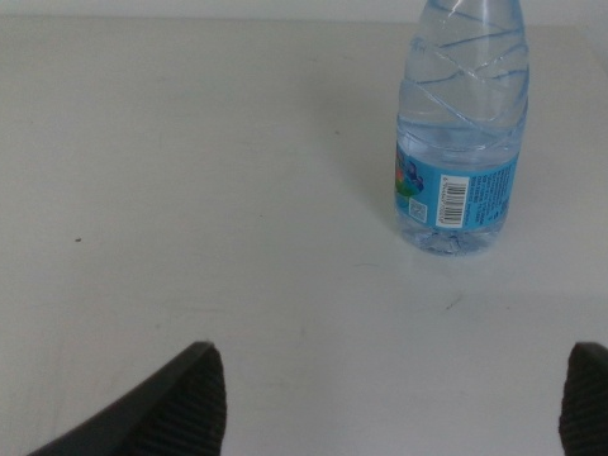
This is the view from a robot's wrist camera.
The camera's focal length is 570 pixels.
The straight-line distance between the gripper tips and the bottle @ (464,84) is 16.6 centimetres.
